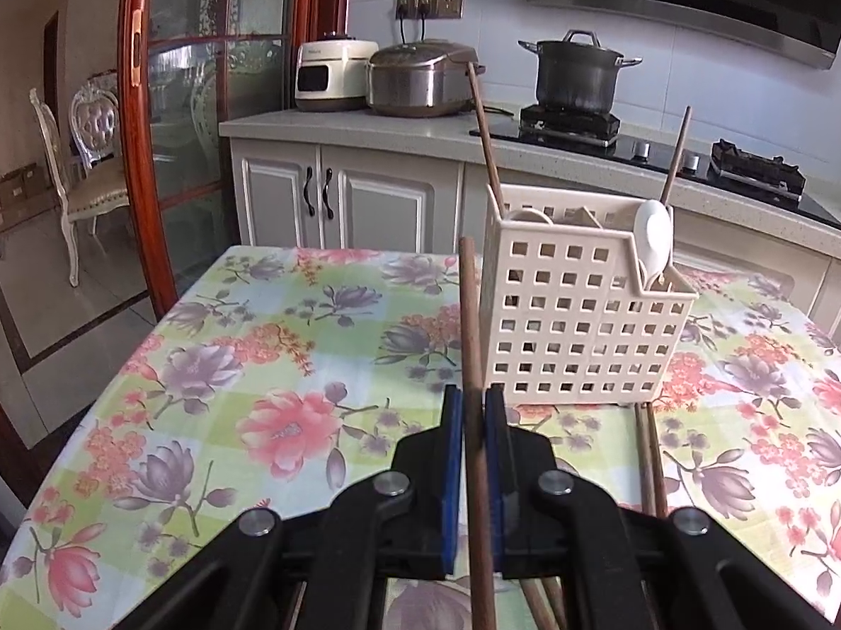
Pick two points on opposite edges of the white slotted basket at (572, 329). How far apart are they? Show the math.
Real size ≈ 16.2 cm
Edges: (579, 403), (597, 193)
Apparent size = √((597 - 579)² + (403 - 193)²) = 211 px
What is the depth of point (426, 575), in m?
0.06
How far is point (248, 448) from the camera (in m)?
0.26
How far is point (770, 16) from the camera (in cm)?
76.6
